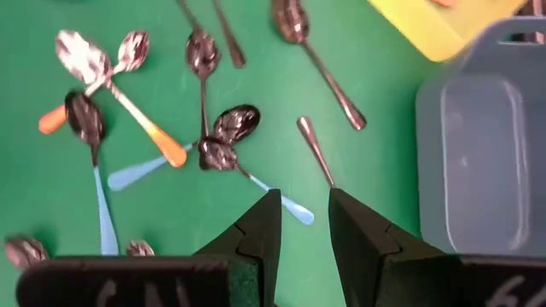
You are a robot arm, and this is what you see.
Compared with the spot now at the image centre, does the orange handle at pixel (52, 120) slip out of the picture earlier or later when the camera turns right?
earlier
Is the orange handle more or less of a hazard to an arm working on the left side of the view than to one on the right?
more
